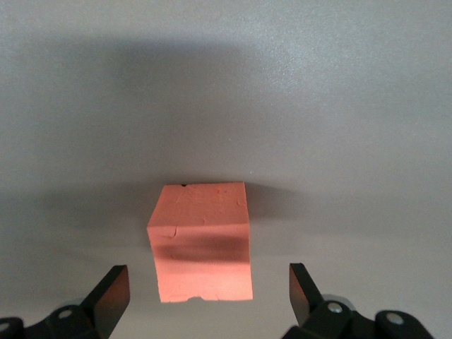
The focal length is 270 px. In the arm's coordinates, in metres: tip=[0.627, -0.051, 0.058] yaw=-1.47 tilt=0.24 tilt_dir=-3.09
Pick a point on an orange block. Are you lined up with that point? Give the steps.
Orange block: pixel (201, 241)
Where the gripper would land: (210, 263)
Offset right in the picture ≈ -0.005 m
Offset up in the picture ≈ 0.017 m
Picture right, in the arm's axes = (cos(yaw), sin(yaw)) = (cos(-1.47), sin(-1.47)) = (0.101, -0.995)
Picture up, in the arm's axes = (-sin(yaw), cos(yaw)) = (0.995, 0.101)
Move = offset right × picture right + offset up × picture up = -0.005 × (0.101, -0.995) + 0.017 × (0.995, 0.101) = (0.016, 0.007) m
New position = tip + move = (0.627, -0.051) + (0.016, 0.007) = (0.643, -0.044) m
Distance to move = √(0.016² + 0.007²) = 0.017 m
Lined up (within 0.02 m)? 0.017 < 0.02, so yes
